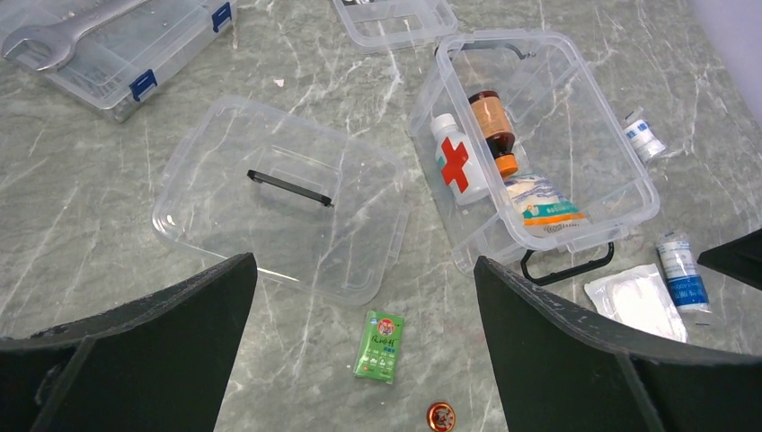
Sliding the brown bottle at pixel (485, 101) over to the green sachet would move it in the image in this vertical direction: down.
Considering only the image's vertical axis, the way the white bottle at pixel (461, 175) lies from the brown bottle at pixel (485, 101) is down.
